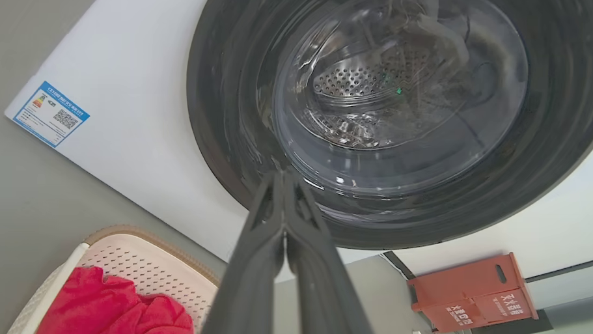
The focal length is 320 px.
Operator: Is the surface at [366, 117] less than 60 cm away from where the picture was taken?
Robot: Yes
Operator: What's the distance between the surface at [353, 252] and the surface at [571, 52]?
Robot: 41.5 cm
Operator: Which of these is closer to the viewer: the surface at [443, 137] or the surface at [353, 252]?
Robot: The surface at [443, 137]
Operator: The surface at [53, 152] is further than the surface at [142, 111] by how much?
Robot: 7.8 cm
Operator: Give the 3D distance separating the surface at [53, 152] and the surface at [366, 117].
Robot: 51.2 cm
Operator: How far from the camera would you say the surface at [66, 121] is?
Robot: 44.1 cm
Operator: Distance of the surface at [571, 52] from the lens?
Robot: 29.5 cm
